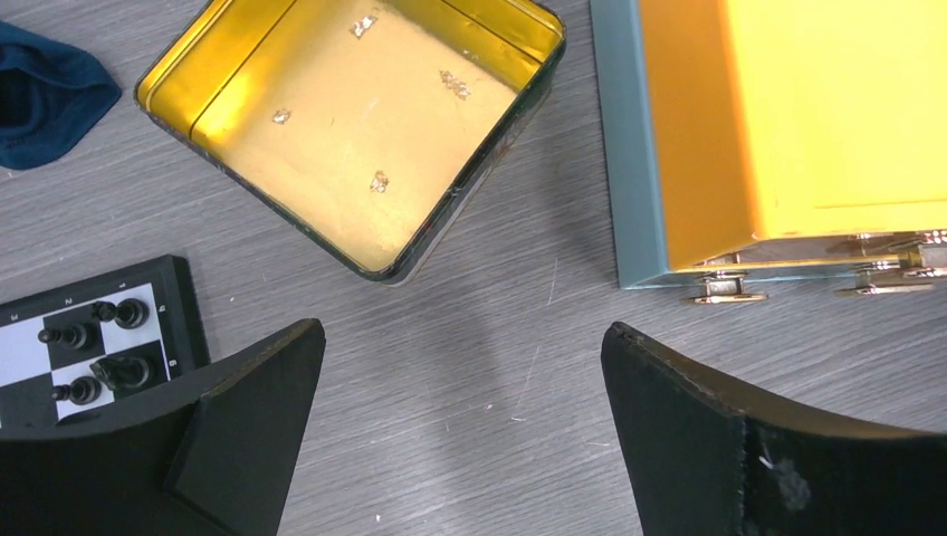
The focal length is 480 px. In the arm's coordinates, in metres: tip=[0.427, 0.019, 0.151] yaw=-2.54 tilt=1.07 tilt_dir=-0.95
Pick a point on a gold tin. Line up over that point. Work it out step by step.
Gold tin: at (356, 103)
Going straight down, the gripper lands at: (469, 350)
Gap right in the picture ≈ -0.059 m
Gap up in the picture ≈ 0.129 m
Picture right, in the arm's axes = (cos(yaw), sin(yaw)) = (cos(-2.54), sin(-2.54)) = (-0.824, -0.566)
Picture up, in the arm's axes = (-sin(yaw), cos(yaw)) = (0.566, -0.824)
Move = gap right × picture right + gap up × picture up = -0.059 × (-0.824, -0.566) + 0.129 × (0.566, -0.824) = (0.122, -0.073) m
Target = tip + move = (0.427, 0.019) + (0.122, -0.073) = (0.549, -0.054) m
Distance to move = √(0.122² + (-0.073)²) = 0.142 m
Already lined up (within 0.02 m)? 0.142 ≥ 0.02, so no
